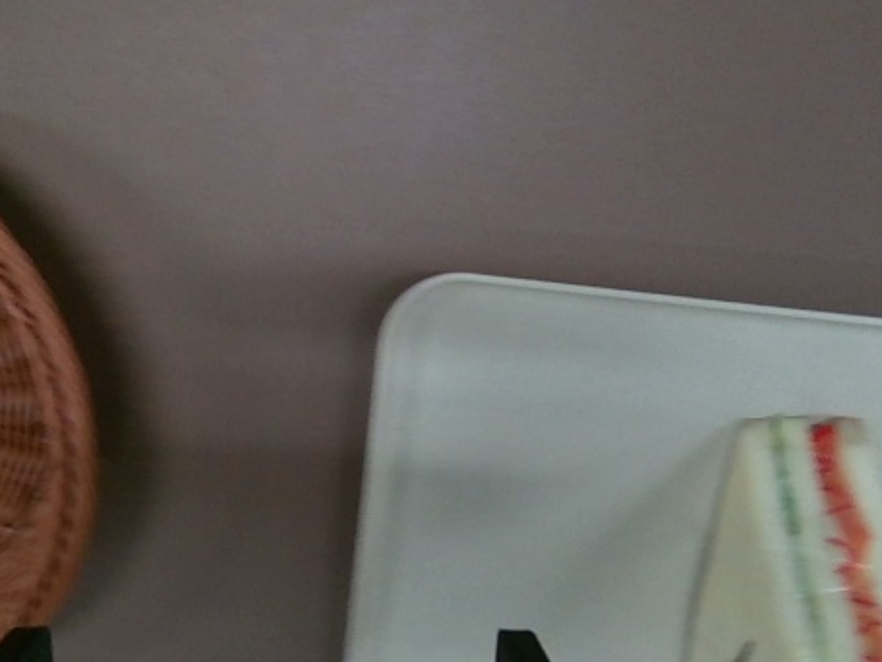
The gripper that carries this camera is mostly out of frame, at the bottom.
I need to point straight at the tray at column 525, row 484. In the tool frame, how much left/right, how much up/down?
Right by 4.0 in and down by 0.8 in.
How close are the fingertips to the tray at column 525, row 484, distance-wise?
8.5 in.
